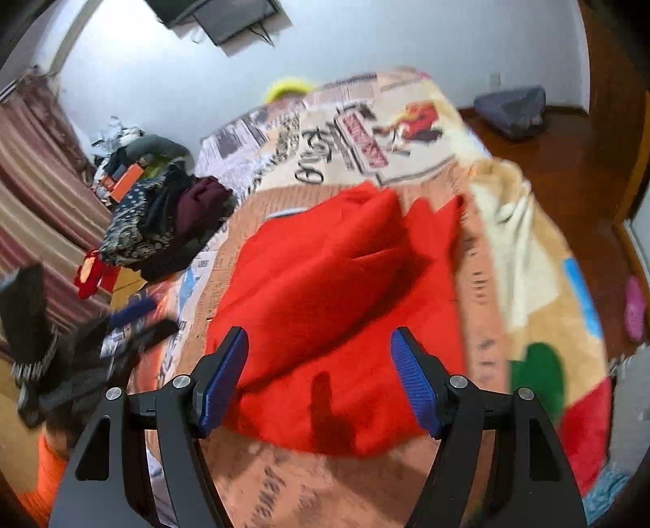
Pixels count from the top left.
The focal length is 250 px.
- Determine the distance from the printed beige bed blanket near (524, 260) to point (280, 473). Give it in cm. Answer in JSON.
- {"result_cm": 30.2}
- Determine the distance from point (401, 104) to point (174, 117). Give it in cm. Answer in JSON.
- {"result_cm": 154.2}
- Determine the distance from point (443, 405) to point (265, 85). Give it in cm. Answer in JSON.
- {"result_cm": 157.3}
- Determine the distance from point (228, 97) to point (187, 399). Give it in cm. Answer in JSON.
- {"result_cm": 163.7}
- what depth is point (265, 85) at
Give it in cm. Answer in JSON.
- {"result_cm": 113.9}
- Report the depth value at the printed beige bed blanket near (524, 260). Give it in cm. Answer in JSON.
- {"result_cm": 19.0}
